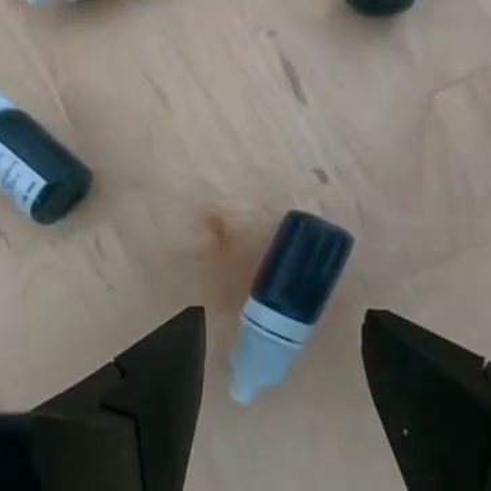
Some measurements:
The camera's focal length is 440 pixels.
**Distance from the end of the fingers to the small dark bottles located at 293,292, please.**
About 0.3in

